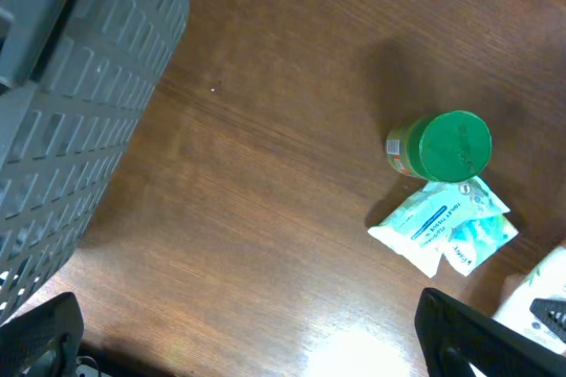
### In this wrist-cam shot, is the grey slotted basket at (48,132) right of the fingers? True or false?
False.

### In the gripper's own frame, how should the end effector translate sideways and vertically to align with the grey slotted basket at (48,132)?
Left by 0.108 m, then up by 0.020 m.

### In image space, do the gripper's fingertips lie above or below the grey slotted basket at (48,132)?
Below.

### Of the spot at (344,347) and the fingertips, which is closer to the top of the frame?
The fingertips.

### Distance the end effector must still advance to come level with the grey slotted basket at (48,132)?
0.105 m.

